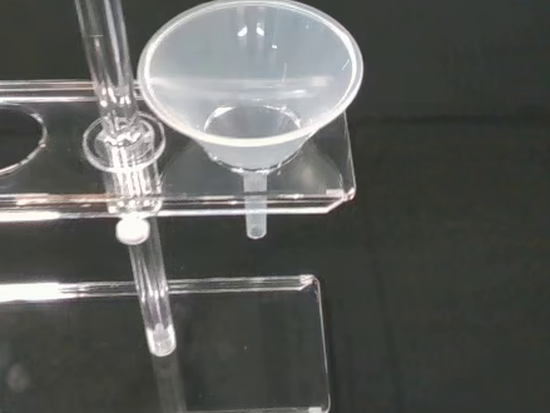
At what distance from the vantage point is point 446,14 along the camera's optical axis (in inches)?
27.80

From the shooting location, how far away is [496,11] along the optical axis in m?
0.711

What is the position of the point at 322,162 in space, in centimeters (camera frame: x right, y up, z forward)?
(2.0, 1.9, 32.5)

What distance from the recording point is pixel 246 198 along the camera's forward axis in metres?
0.314

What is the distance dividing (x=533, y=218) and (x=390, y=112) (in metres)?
0.143

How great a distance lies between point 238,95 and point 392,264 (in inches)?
8.58

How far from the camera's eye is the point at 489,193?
1.847 feet

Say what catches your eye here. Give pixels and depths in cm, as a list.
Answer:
- funnel (249, 88): 34.8 cm
- upright post (115, 85): 30.9 cm

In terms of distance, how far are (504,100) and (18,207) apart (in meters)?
0.441

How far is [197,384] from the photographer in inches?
18.10

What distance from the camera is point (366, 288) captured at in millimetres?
507

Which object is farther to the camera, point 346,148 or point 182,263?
point 182,263

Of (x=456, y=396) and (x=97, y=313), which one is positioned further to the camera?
(x=97, y=313)

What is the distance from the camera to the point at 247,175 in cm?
31.9

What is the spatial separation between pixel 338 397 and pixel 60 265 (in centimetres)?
20.3

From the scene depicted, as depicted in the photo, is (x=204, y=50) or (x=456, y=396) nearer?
(x=204, y=50)

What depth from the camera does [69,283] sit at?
0.505 metres

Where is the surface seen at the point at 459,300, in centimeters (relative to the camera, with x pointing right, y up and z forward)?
(12.0, -6.2, 50.2)
